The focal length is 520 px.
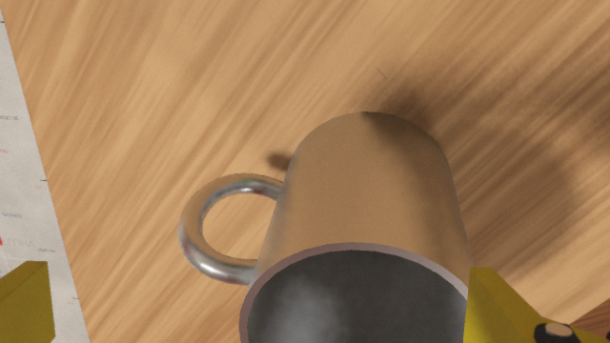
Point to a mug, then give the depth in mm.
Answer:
(346, 208), 176 mm

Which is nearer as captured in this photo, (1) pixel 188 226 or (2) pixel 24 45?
(1) pixel 188 226

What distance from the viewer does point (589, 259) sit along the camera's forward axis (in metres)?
0.275

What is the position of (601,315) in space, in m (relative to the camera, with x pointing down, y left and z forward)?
(0.082, -0.168, 0.293)

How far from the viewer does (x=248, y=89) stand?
0.253m

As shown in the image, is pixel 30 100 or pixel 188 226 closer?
pixel 188 226

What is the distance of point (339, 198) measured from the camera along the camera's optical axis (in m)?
0.183

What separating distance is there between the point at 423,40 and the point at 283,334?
142 millimetres

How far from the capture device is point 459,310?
0.206m

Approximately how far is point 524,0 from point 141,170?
0.207 m

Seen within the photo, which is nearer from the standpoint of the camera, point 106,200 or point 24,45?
point 24,45

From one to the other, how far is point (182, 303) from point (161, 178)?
0.092 metres

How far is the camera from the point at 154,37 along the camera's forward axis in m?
0.247

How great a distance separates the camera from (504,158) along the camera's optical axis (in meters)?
0.253

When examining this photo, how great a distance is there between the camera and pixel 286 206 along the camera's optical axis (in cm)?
20.2

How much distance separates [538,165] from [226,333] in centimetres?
21.6

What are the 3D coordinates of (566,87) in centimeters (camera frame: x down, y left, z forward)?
(-3.8, -11.8, 23.3)

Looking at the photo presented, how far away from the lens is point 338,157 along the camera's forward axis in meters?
0.212
